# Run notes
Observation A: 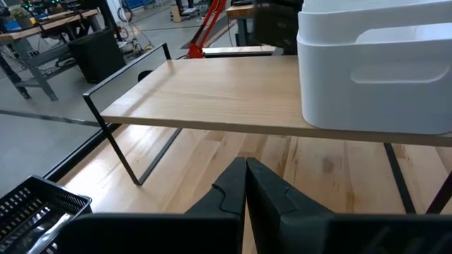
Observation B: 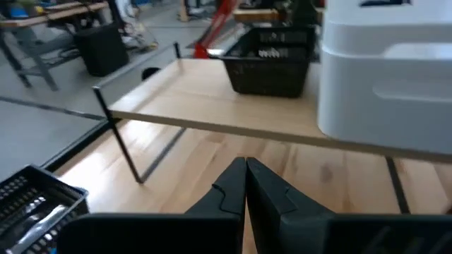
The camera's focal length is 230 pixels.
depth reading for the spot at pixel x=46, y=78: 2848 millimetres
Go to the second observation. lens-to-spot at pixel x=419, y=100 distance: 172 millimetres
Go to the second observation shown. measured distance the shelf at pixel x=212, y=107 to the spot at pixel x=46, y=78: 3472 millimetres
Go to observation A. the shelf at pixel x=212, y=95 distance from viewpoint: 301 millimetres
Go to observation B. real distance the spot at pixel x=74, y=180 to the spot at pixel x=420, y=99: 499 millimetres
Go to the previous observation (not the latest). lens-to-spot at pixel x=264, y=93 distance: 286 millimetres
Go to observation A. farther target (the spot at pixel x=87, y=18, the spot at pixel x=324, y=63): the spot at pixel x=87, y=18
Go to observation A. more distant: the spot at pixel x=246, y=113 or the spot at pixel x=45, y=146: the spot at pixel x=45, y=146
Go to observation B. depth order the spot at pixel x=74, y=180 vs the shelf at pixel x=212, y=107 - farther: the spot at pixel x=74, y=180
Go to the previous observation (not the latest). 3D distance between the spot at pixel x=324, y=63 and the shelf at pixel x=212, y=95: 154 millimetres
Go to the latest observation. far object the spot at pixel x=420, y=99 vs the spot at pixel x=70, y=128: the spot at pixel x=70, y=128
